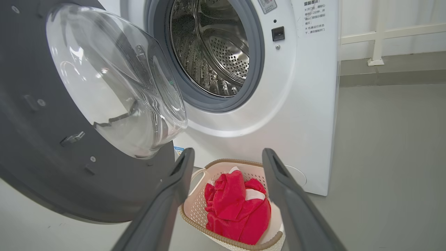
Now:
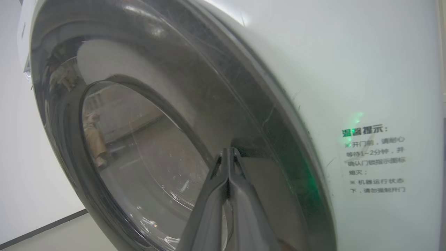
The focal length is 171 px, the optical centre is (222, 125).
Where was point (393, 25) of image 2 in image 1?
out of view
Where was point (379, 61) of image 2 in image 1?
out of view
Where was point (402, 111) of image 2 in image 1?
out of view
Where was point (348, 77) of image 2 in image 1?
out of view
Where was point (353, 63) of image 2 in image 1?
out of view
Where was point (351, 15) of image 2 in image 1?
out of view
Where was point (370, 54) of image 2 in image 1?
out of view
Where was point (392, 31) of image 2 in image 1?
out of view
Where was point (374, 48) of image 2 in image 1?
out of view
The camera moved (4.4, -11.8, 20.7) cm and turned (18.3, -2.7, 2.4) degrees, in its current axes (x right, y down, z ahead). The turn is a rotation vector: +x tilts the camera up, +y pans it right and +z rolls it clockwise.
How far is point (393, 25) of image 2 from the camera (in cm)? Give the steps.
In image 1: out of view, so can't triangulate
Depth by eye ≈ 7.8 cm
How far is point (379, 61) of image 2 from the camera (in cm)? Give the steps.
In image 1: out of view, so can't triangulate
Depth by eye ≈ 8.5 cm
